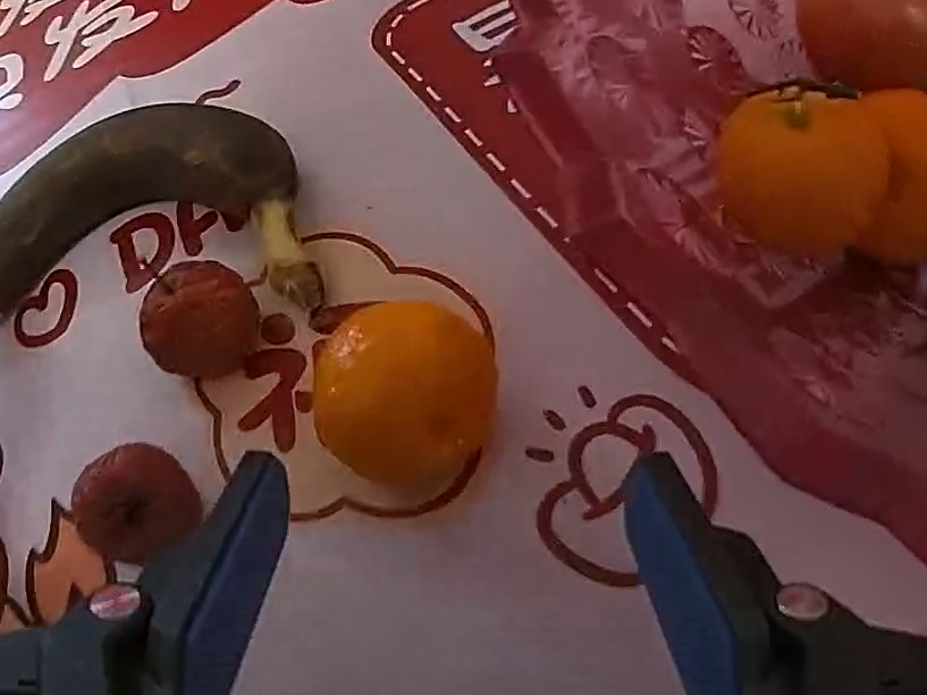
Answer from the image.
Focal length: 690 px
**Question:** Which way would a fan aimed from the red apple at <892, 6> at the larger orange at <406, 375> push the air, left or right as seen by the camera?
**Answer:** Left.

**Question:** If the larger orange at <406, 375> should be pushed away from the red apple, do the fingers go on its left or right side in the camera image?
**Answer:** Right.

